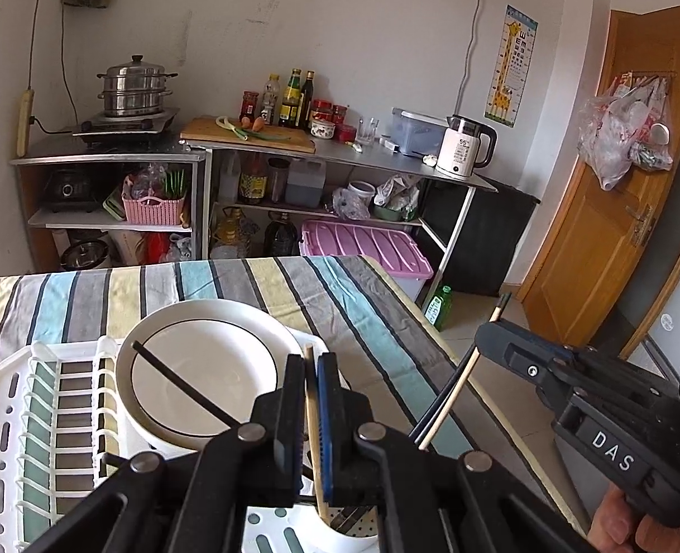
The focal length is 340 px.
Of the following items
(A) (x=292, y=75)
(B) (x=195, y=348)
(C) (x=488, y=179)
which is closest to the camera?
(B) (x=195, y=348)

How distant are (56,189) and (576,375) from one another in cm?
143.3

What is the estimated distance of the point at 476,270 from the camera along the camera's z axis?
74.69 inches

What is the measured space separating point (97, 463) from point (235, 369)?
154 mm

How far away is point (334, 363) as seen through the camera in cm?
11.3

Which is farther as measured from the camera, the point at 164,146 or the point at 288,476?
the point at 164,146

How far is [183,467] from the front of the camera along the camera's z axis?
65 mm

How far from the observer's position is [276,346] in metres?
0.28

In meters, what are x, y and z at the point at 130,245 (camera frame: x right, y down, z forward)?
(-0.888, -0.132, 1.271)

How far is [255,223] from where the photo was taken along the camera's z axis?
5.075 ft

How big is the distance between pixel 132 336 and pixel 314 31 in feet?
4.71

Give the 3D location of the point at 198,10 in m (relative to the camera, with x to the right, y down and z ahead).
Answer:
(-0.549, -1.098, 1.006)

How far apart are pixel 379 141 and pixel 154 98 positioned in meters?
0.97

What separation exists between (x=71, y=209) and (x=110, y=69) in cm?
54.2

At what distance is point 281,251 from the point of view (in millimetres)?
1566

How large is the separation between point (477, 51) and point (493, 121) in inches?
15.89

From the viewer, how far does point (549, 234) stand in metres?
1.82

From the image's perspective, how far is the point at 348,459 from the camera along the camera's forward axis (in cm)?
7.4

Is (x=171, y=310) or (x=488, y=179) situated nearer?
(x=171, y=310)

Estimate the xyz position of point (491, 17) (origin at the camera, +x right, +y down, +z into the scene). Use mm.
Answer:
(811, -1300, 1255)

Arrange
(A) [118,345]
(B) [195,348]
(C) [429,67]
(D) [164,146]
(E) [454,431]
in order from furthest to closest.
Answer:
1. (C) [429,67]
2. (D) [164,146]
3. (E) [454,431]
4. (A) [118,345]
5. (B) [195,348]

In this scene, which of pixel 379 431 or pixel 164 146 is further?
pixel 164 146

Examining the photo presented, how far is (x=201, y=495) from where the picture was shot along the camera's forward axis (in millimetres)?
54
